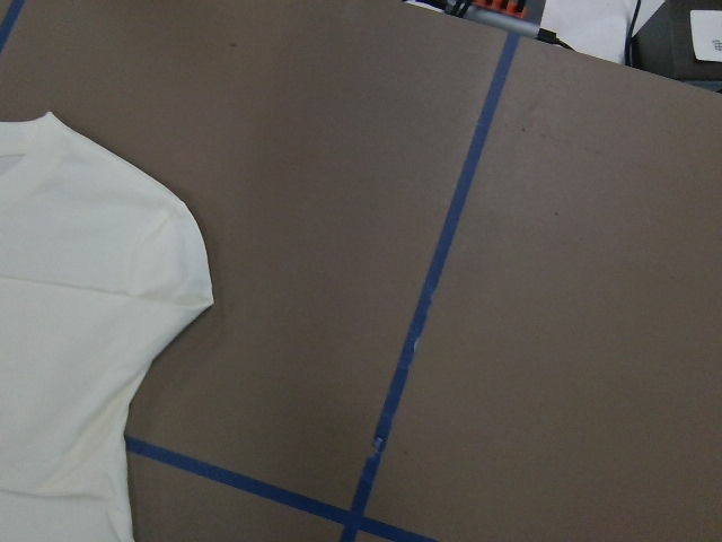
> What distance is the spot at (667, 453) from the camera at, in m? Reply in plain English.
In this image, the depth of the spot at (667, 453) is roughly 0.378m.
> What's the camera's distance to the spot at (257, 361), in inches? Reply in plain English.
Seen from the camera, the spot at (257, 361) lies at a depth of 15.4in.
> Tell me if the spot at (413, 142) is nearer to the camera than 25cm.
Nope
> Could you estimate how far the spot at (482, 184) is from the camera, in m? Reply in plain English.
From where the picture was taken, the spot at (482, 184) is about 0.407m away.
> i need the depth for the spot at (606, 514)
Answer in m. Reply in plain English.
Measured from the camera, the spot at (606, 514) is 0.373m away.
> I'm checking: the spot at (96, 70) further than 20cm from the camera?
Yep
